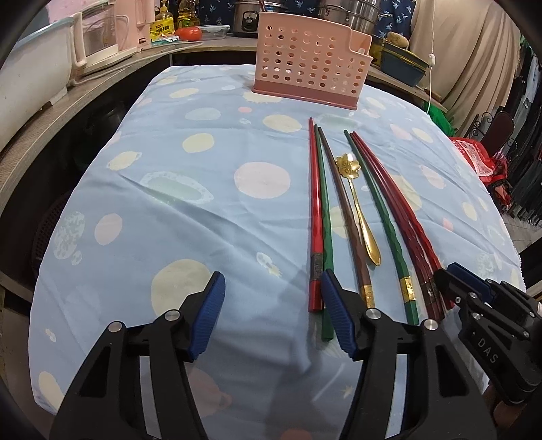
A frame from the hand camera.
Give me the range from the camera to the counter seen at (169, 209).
5.8 inches.
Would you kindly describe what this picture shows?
Several chopsticks and a gold-coloured spoon lie on a table with a pale blue spotted cloth, with a pink basket at the far end, a cluttered counter behind and black gripper fingers in the foreground.
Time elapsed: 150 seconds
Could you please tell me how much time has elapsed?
150 seconds
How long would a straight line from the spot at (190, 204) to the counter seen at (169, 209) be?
0.7 inches.
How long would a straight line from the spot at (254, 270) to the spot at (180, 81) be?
15.9 inches.
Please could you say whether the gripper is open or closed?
It is open.
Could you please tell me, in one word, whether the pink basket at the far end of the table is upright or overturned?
Overturned
